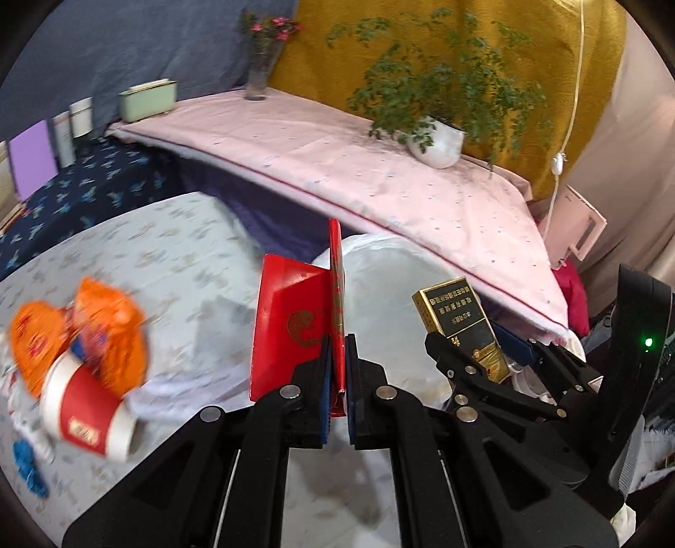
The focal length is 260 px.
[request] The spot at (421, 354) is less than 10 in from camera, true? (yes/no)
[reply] no
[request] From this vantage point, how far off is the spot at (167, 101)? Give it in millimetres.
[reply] 572 mm
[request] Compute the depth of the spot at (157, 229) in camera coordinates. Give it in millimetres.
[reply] 316 mm
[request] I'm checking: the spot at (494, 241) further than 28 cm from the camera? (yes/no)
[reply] yes
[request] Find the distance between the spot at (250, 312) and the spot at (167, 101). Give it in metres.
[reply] 0.825 m
